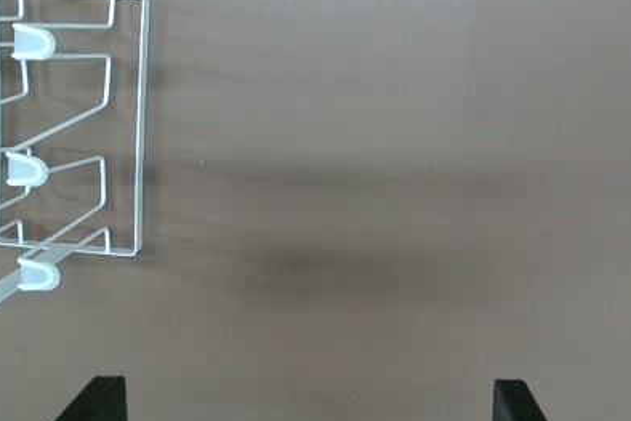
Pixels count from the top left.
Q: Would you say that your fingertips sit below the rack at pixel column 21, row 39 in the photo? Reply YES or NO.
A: YES.
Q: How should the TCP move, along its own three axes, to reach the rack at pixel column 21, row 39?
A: Left by 19.0 centimeters, up by 11.3 centimeters, forward by 21.9 centimeters.
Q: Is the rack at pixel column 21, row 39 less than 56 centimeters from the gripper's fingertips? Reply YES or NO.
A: YES.
